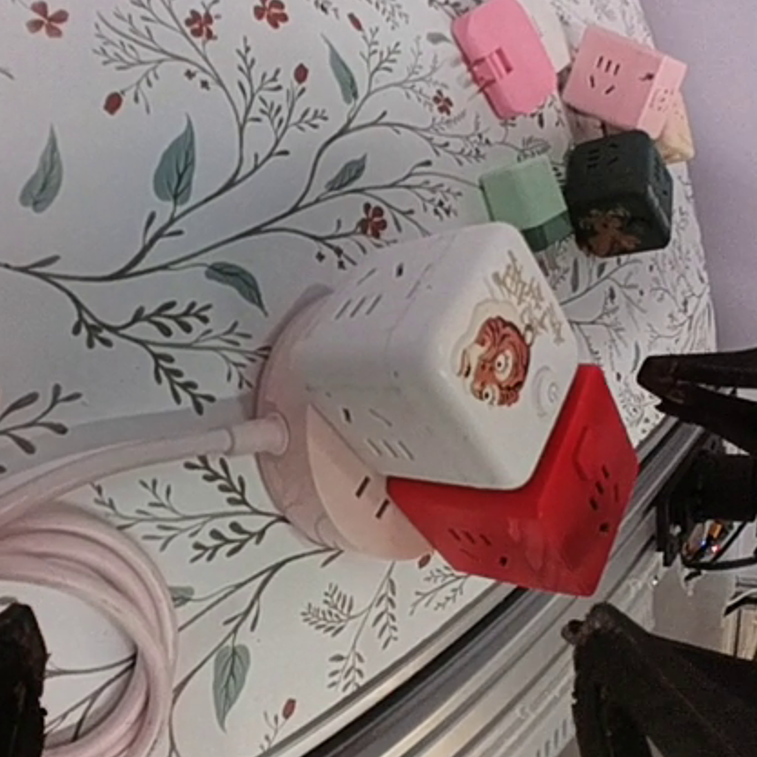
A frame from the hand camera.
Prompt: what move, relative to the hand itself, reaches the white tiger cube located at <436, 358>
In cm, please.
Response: right 2.8 cm, up 2.4 cm, forward 6.0 cm

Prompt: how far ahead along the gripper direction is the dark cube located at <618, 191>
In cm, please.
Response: around 26.7 cm

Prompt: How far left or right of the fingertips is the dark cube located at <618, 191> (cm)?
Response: right 17.9 cm

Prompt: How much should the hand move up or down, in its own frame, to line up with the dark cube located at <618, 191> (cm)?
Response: up 2.6 cm

